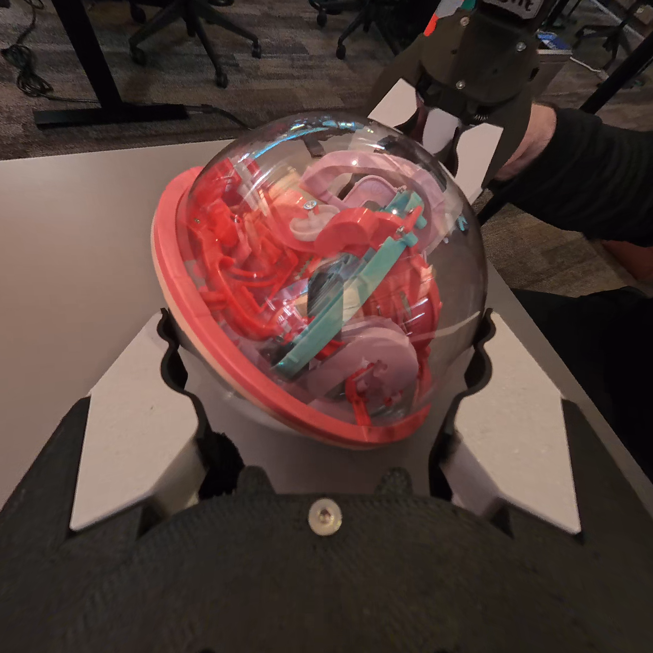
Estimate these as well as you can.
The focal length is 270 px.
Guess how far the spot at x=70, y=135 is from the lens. Roughly 1.119 metres
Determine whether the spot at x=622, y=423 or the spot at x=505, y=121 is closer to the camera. The spot at x=505, y=121
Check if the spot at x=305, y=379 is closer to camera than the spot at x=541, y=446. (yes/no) No
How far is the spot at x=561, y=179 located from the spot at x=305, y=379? Roughly 0.358 metres
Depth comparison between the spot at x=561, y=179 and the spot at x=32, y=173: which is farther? The spot at x=561, y=179
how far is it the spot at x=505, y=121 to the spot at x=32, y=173 Roughly 0.386 metres
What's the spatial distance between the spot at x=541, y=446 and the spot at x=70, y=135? Roughly 1.723 metres
